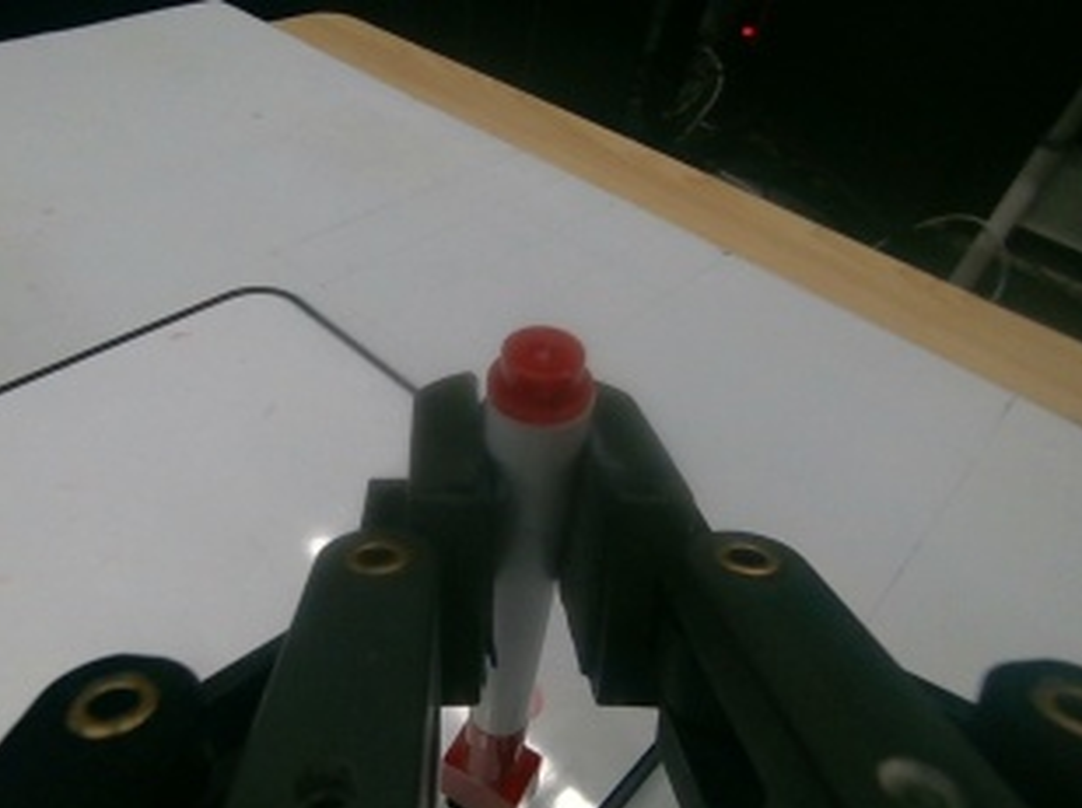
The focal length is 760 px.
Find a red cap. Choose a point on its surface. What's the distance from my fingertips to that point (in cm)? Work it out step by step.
Where the fingertips would meet: at (514, 463), depth ≈ 11.2 cm
Red cap: at (541, 386), depth ≈ 8.3 cm
Ahead = object depth - fingertip depth = 8.3 - 11.2 = -2.9 cm
Right of the fingertips ≈ 0.1 cm
Down from the fingertips ≈ -1.0 cm
Distance = sqrt(ahead^2 + right^2 + down^2) = sqrt((-2.9)^2 + 0.1^2 + (-1.0)^2) = 3.1 cm
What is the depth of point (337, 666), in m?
0.058
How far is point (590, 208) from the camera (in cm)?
35.1
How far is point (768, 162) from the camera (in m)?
1.737
